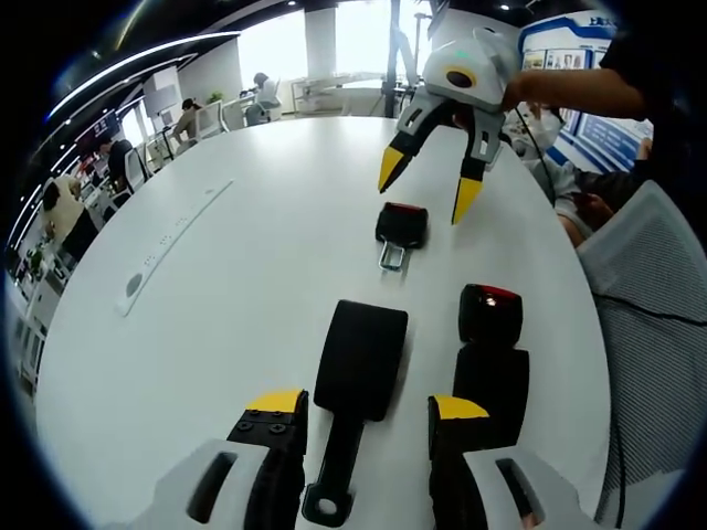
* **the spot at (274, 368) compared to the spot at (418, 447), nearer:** the spot at (418, 447)
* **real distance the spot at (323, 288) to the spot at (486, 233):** 19.3 centimeters
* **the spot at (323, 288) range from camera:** 20.0 centimeters
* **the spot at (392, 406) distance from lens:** 14.1 centimeters
